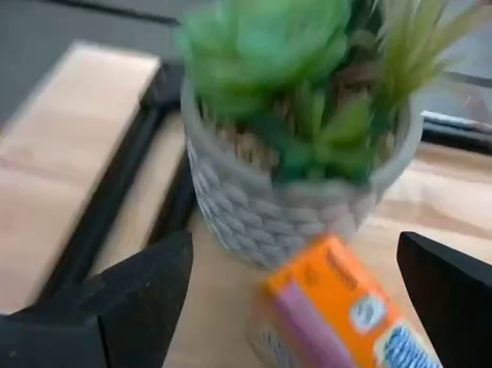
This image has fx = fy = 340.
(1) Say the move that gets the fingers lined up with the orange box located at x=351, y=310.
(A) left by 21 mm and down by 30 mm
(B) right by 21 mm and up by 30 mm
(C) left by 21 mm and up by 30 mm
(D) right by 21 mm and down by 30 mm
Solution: (D) right by 21 mm and down by 30 mm
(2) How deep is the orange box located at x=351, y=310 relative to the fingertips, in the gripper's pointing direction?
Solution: 6 mm
